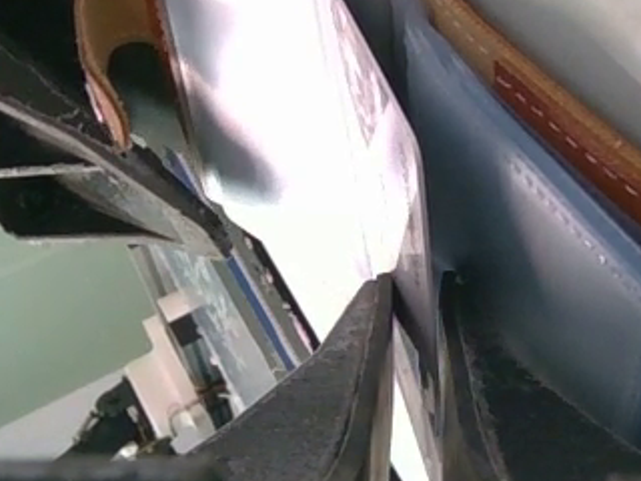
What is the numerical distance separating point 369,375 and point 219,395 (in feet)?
3.206

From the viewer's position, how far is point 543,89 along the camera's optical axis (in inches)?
3.95

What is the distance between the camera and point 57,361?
6.671ft

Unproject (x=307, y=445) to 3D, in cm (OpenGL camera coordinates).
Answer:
(-0.1, -1.9, -8.1)

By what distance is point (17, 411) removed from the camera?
2100mm

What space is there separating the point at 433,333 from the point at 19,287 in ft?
6.013

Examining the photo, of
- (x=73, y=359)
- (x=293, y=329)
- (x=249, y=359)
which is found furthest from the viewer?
(x=73, y=359)

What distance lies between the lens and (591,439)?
0.262 ft

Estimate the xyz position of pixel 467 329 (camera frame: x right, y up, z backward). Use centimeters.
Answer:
(2.0, -1.2, -11.5)

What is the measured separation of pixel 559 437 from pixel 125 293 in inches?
76.89

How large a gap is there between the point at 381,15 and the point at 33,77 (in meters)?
0.102

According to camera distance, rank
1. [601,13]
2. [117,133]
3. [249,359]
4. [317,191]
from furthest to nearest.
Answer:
[249,359], [117,133], [317,191], [601,13]

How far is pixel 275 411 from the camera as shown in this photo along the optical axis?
91 millimetres

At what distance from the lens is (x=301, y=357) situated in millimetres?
388

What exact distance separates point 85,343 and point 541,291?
79.31 inches

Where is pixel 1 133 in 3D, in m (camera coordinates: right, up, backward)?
(-0.080, 0.028, -0.229)

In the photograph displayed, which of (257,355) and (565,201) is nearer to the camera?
(565,201)

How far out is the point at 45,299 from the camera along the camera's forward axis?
6.222 ft

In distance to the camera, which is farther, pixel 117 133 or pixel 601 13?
pixel 117 133

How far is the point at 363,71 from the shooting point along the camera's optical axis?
129mm

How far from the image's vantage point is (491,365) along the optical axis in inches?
4.04

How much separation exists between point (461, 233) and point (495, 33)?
3.7 cm
